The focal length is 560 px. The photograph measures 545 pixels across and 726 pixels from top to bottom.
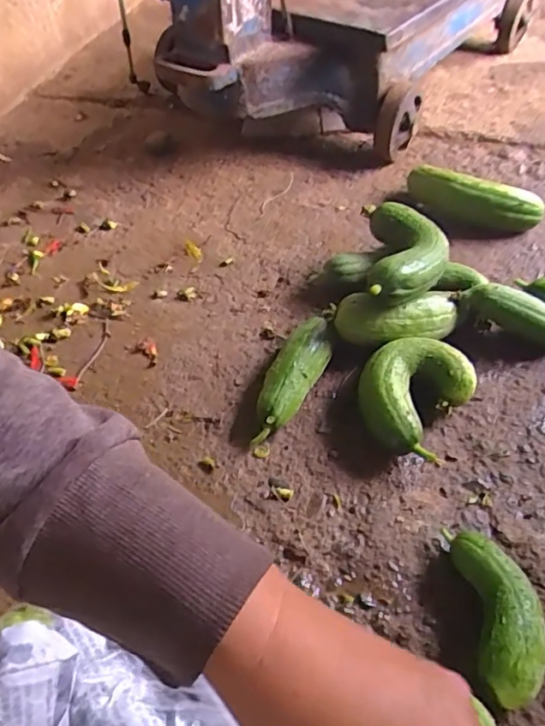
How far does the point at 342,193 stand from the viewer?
90.0 centimetres

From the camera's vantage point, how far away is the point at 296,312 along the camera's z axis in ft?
2.412

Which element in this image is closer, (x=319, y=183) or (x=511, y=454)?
(x=511, y=454)

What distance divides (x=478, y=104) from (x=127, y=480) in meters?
1.135

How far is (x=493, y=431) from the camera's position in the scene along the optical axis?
628mm

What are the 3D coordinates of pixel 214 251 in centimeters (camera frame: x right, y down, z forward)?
(-8.4, -16.3, 81.9)

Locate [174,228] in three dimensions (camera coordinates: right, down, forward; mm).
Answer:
(-149, -205, 856)

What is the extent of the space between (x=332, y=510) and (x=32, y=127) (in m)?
0.943

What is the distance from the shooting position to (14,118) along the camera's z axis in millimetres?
1083

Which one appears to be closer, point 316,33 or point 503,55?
point 316,33

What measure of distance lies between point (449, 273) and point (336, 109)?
0.415 m

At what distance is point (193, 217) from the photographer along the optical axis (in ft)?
2.839

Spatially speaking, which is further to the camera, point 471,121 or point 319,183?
point 471,121

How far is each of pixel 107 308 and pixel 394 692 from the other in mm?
629

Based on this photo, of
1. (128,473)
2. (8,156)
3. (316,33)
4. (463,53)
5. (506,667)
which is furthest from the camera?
(463,53)

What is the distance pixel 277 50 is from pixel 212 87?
12.9cm

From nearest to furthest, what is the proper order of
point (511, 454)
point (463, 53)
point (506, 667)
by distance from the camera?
point (506, 667) < point (511, 454) < point (463, 53)

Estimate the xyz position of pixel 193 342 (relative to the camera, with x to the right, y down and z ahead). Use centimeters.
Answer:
(-9.9, -2.6, 70.5)

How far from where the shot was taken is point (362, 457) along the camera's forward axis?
59.3 centimetres

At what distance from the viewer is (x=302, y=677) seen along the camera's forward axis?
18.7cm

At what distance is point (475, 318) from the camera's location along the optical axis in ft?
2.302

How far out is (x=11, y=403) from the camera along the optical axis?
22.2 cm

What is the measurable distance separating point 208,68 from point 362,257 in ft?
1.192
